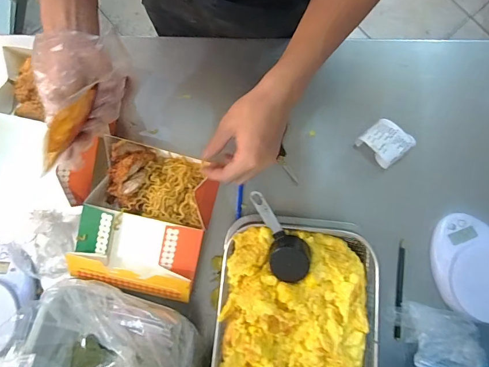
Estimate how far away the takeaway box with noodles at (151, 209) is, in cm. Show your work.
Edge pixels: (159, 148), (122, 289)
Real size ≈ 21.1 cm
Size in pixels = √((159 − 122)² + (289 − 148)²) = 146 px
Focal length ≈ 340 px
Depth = focal length × real size / size in pixels = 340 × 21.1 / 146 = 49.1 cm
